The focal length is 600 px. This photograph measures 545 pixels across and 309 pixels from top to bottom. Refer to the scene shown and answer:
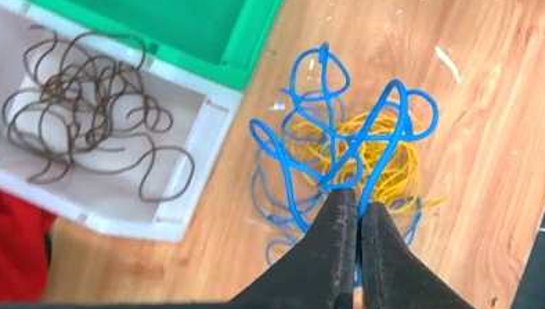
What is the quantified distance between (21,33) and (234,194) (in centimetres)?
19.4

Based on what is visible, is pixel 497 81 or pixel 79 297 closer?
pixel 497 81

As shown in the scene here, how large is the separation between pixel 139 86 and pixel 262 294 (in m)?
0.414

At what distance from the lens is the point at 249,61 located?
0.439 metres

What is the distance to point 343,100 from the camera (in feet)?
1.525

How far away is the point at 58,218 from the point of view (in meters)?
0.503

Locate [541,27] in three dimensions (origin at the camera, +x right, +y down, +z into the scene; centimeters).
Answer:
(21.0, -9.9, 43.8)

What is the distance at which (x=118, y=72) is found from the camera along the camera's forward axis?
482 mm

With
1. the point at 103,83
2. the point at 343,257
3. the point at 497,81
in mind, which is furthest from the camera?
the point at 103,83

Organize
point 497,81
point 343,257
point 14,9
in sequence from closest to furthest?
point 343,257 → point 14,9 → point 497,81

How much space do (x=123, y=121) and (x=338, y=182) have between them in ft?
0.570

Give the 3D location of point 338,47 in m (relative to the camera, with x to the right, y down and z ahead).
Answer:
(0.052, -0.083, 0.463)

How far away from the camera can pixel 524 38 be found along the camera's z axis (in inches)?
17.33

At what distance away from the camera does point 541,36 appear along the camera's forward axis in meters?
0.438

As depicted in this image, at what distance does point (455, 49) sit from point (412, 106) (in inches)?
2.19

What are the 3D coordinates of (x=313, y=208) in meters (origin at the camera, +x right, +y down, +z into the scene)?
(0.034, 0.042, 0.474)

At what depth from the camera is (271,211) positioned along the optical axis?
0.479m

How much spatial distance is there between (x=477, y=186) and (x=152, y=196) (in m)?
0.252

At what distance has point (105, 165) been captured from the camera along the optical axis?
1.607ft

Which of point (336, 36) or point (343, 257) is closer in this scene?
point (343, 257)

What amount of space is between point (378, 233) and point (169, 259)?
39.9 cm

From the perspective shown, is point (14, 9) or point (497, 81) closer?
point (14, 9)

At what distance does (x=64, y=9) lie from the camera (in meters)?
0.410
